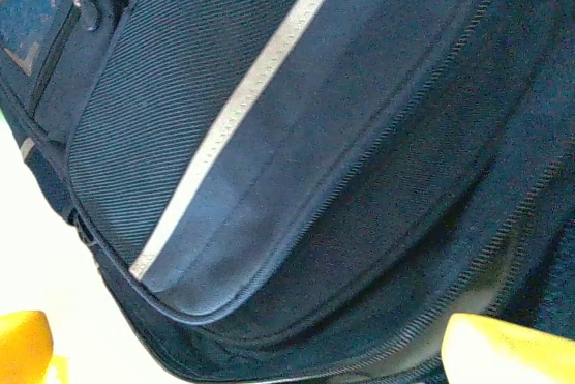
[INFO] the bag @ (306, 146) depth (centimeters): 16
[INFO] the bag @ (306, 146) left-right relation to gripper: right
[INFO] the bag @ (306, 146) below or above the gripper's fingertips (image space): above
